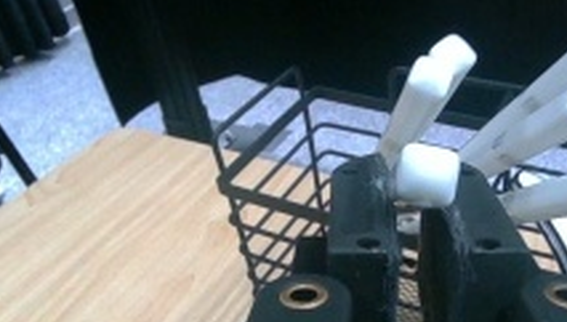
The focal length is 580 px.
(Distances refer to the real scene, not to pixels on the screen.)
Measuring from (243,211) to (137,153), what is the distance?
13.6 cm

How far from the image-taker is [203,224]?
421 mm

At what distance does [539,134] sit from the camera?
93 millimetres

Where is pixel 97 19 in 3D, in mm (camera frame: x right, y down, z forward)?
(-410, -313, 1359)

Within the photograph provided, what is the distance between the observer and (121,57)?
4.689ft

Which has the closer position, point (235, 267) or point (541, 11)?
point (235, 267)

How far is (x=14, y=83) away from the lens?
2188mm

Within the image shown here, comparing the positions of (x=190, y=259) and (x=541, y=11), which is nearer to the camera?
(x=190, y=259)

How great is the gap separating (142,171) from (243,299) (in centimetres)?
17.6

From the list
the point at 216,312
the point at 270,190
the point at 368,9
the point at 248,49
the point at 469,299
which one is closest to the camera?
the point at 469,299

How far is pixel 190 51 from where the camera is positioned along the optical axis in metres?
1.487

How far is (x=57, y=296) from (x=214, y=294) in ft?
0.339

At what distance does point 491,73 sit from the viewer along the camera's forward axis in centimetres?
117.3

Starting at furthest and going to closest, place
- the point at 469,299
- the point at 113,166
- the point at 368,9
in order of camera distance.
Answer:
the point at 368,9
the point at 113,166
the point at 469,299

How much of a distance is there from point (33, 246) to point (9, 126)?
1.648 m

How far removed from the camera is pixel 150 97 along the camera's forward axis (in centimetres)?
151.6

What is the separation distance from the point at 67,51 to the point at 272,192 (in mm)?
2148

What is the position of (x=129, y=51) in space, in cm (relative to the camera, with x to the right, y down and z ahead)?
(-35.9, -25.6, 143.0)

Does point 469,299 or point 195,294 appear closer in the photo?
point 469,299

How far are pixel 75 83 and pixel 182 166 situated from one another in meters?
1.779

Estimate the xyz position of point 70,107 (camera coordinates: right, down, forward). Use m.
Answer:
(-0.684, -0.170, 1.979)

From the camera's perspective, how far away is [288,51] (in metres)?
1.468

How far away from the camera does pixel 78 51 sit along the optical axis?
236.1cm
